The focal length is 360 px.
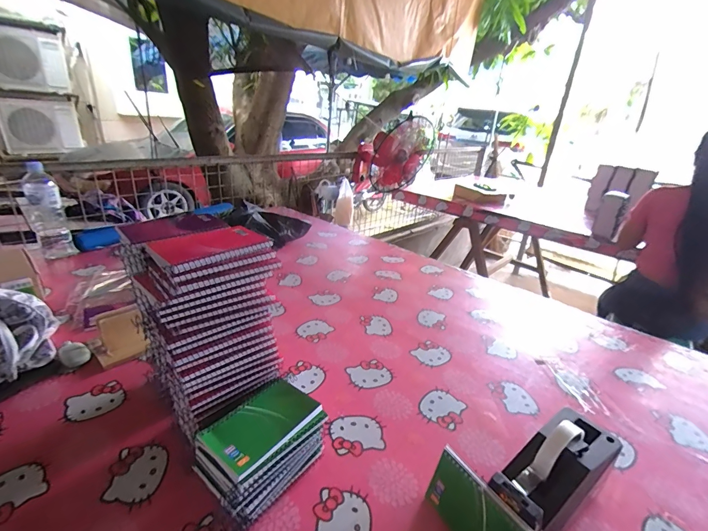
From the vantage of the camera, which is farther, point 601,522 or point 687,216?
point 687,216

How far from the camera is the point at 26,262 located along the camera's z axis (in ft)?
2.712

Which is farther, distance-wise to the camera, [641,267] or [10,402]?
[641,267]

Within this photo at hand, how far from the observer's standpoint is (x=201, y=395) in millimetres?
461

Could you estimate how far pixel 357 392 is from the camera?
2.076 feet

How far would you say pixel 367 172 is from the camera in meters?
2.073

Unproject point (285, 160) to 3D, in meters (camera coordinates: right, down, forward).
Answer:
(-0.337, -0.513, 1.735)

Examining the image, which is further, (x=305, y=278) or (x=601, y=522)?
(x=305, y=278)

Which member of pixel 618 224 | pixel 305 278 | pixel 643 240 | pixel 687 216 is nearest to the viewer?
pixel 305 278

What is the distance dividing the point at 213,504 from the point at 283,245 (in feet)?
2.942

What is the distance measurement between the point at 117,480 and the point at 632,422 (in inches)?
31.65

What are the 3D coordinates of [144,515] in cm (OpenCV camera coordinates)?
(-25.1, 29.9, 42.6)

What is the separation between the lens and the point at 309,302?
2.999 feet

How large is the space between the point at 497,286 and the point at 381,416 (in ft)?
2.192

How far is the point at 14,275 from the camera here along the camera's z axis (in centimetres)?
78.3

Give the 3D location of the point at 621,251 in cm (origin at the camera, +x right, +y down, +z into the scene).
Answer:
(117.6, -6.0, 156.2)

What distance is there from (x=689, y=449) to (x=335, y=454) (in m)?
0.571

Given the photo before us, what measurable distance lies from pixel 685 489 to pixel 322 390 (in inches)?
21.69

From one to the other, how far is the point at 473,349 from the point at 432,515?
1.274 feet

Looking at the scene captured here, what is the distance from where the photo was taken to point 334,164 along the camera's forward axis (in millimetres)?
1957

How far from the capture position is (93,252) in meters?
1.094

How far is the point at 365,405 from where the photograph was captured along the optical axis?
0.605 m

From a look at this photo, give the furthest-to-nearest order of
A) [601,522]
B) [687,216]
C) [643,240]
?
[643,240], [687,216], [601,522]
